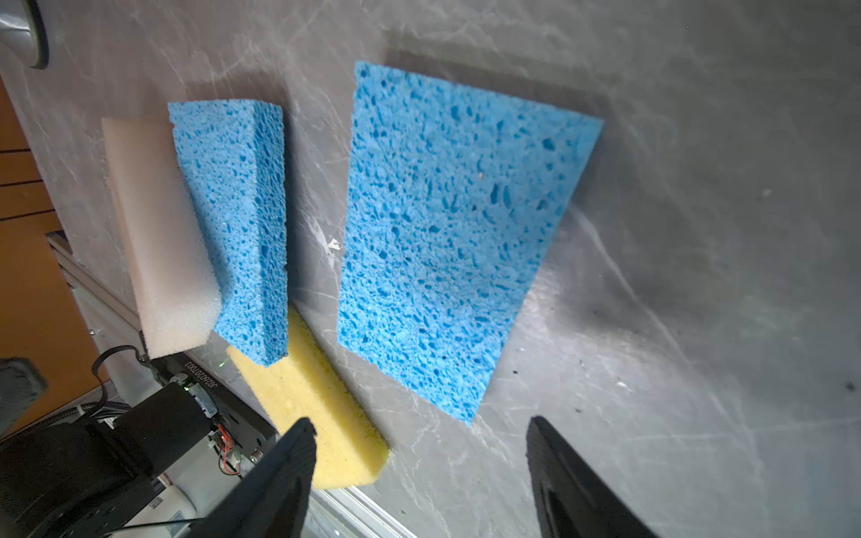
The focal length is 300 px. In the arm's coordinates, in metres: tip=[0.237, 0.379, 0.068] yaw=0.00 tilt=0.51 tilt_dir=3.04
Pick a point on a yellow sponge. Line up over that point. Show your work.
Yellow sponge: pixel (300, 389)
Going straight down, the gripper lands at: (459, 358)
Error right in the picture ≈ -0.097 m
Error up in the picture ≈ -0.057 m
Picture right, in the arm's axes = (cos(yaw), sin(yaw)) = (cos(0.00), sin(0.00)) = (1.000, 0.000)
Picture up, in the arm's axes = (-sin(yaw), cos(yaw)) = (0.000, 1.000)
Move = error right × picture right + error up × picture up = -0.097 × (1.000, 0.000) + (-0.057) × (0.000, 1.000) = (-0.097, -0.057) m
New position = tip + move = (0.237, 0.379) + (-0.097, -0.057) = (0.140, 0.322) m
Length of the move = √((-0.097)² + (-0.057)²) = 0.113 m
Lined up to begin with (within 0.02 m)? 0.113 ≥ 0.02, so no
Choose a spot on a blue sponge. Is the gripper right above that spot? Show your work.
Blue sponge: pixel (467, 161)
Going straight down, the gripper lands at: (459, 358)
Error right in the picture ≈ -0.001 m
Error up in the picture ≈ 0.073 m
Picture right, in the arm's axes = (cos(yaw), sin(yaw)) = (cos(0.00), sin(0.00)) = (1.000, 0.000)
Picture up, in the arm's axes = (-sin(yaw), cos(yaw)) = (0.000, 1.000)
Move = error right × picture right + error up × picture up = -0.001 × (1.000, 0.000) + 0.073 × (0.000, 1.000) = (-0.001, 0.073) m
New position = tip + move = (0.237, 0.379) + (-0.001, 0.073) = (0.236, 0.452) m
Length of the move = √((-0.001)² + 0.073²) = 0.073 m
Lined up (within 0.02 m)? 0.073 ≥ 0.02, so no
